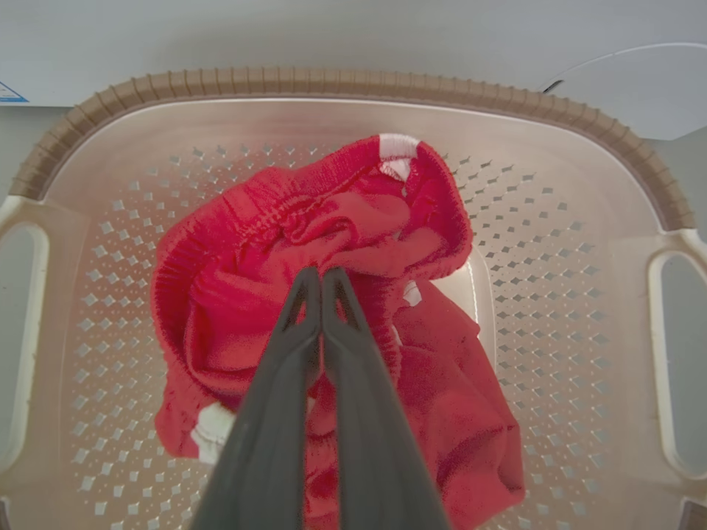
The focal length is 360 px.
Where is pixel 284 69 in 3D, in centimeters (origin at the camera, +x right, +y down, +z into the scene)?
(-3.2, -9.0, 16.2)

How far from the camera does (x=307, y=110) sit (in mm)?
176

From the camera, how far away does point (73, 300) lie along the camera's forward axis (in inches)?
7.06

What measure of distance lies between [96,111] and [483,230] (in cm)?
25.2

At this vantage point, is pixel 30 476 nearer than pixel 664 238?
Yes

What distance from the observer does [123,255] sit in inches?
8.32

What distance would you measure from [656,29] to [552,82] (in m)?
0.058

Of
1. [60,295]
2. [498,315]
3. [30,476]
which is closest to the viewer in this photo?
[30,476]

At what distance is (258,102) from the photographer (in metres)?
0.170

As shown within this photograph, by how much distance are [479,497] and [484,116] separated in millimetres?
176

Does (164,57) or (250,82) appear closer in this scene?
(250,82)

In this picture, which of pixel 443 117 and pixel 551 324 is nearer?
pixel 443 117

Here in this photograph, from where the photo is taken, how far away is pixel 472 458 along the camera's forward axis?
0.560 ft

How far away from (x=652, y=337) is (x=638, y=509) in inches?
3.11

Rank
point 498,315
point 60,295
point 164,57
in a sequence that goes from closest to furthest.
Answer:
point 60,295 < point 164,57 < point 498,315

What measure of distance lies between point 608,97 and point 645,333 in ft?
0.557

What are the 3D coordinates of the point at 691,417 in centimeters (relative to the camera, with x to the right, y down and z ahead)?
(30.2, 13.6, 33.1)

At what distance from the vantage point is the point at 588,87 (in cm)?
24.3

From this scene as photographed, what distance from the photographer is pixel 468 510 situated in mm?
162

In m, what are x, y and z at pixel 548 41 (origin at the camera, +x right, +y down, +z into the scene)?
(0.108, -0.124, 0.200)

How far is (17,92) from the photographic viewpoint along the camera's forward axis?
24.2 centimetres

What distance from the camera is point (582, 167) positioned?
0.623 feet

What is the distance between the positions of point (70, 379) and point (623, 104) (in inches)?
15.50
